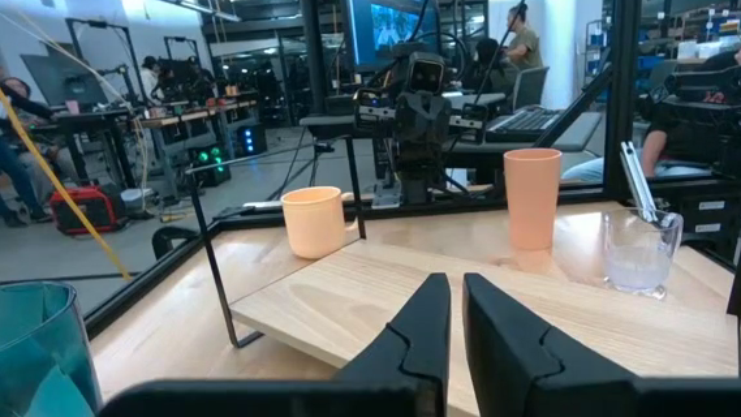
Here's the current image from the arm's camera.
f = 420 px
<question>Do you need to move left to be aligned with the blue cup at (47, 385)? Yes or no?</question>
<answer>yes</answer>
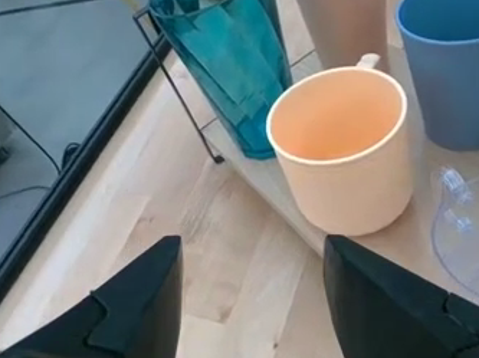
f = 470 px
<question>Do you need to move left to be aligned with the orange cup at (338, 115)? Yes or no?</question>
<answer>no</answer>
